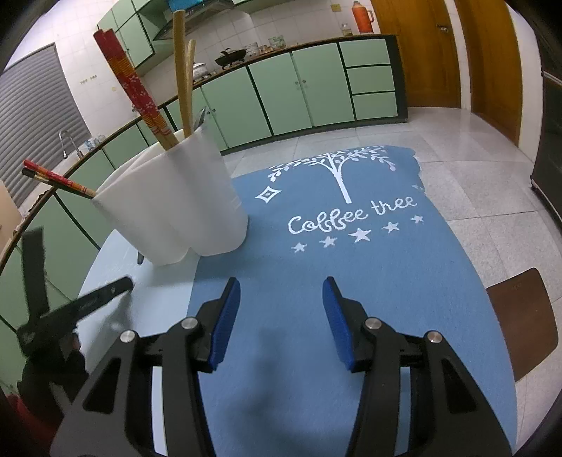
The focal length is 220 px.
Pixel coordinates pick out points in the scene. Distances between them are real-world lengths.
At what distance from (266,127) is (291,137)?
242 mm

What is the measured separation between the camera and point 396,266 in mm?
150

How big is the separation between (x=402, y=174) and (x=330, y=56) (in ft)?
5.20

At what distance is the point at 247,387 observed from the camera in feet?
0.39

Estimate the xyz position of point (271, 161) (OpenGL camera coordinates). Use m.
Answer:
(-0.074, 0.512, -1.556)

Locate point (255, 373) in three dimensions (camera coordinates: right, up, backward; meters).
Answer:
(-0.018, -0.100, -0.125)

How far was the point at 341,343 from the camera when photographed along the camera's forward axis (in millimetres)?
77

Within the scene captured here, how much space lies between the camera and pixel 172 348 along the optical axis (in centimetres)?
5.9

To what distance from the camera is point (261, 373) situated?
124 millimetres

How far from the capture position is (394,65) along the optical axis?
1.11 m

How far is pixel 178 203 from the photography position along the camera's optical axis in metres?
0.17

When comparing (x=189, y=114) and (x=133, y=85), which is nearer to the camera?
(x=133, y=85)

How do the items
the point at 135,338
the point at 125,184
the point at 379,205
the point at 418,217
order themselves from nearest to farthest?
the point at 135,338
the point at 125,184
the point at 418,217
the point at 379,205

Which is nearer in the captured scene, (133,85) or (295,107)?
(133,85)

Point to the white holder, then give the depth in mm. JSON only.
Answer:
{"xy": [175, 200], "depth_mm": 166}

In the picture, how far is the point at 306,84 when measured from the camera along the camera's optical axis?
1.41m

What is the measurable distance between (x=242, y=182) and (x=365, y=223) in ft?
0.65

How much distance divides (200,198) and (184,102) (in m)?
0.08
